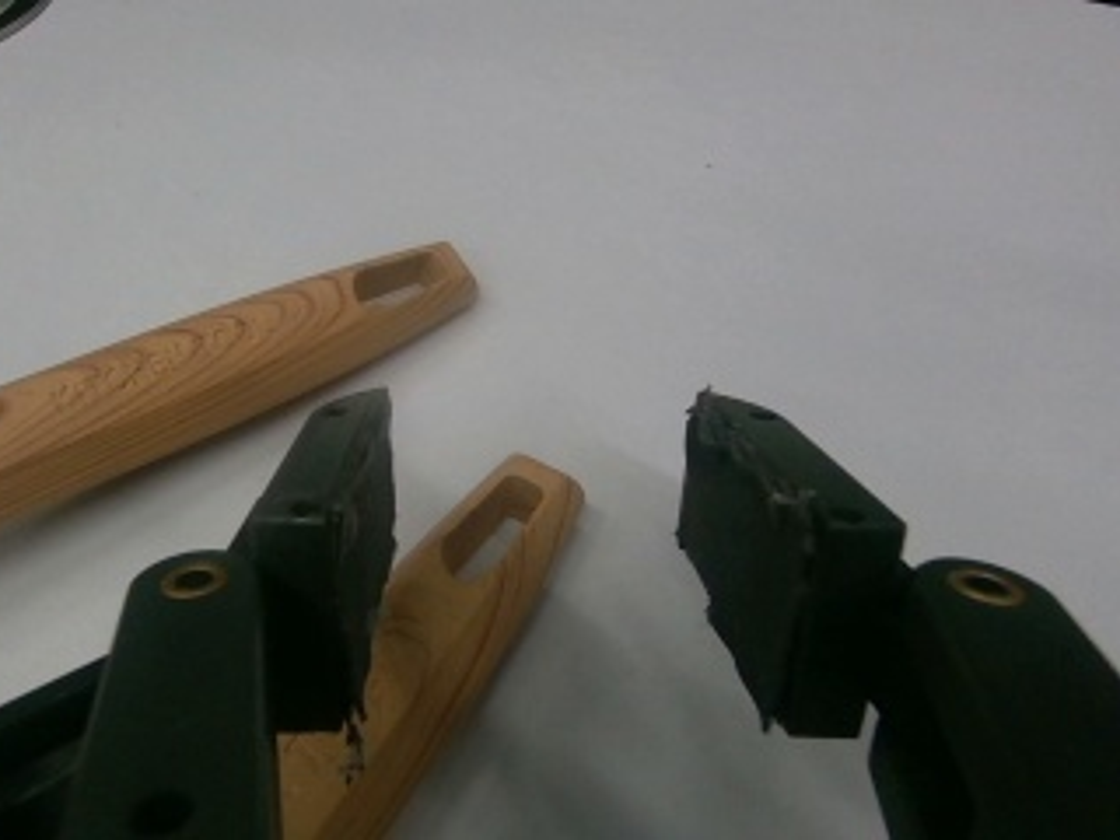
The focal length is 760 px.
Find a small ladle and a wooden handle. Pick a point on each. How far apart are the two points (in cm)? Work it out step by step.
Small ladle: at (460, 586), depth ≈ 11.4 cm
Wooden handle: at (145, 404), depth ≈ 13.0 cm
Offset across the image ≈ 6.1 cm
Depth offset = 13.0 - 11.4 = 1.6 cm
Total distance = √(offset across the image² + depth offset²) = √(6.1² + 1.6²) = 6.3 cm
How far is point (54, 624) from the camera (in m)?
0.128
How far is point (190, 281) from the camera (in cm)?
18.4
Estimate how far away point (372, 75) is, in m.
0.249
